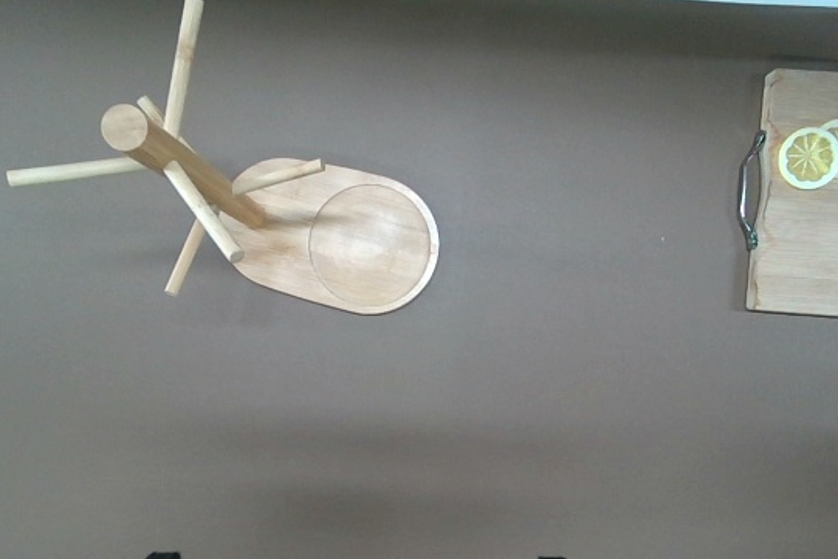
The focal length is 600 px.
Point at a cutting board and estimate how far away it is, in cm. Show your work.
Pixel: (820, 260)
Endpoints: (818, 314), (831, 72)
Span in pixels = sqrt((831 - 818)**2 + (314 - 72)**2) = 242 px
Real span ~ 23.5 cm
Depth = focal length * real span / span in pixels = 600 * 23.5 / 242 = 58.3 cm
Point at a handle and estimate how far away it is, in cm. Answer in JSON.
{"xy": [747, 225], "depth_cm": 59.5}
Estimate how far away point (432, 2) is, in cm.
58.8
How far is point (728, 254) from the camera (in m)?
0.60
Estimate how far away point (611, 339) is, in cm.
60.5
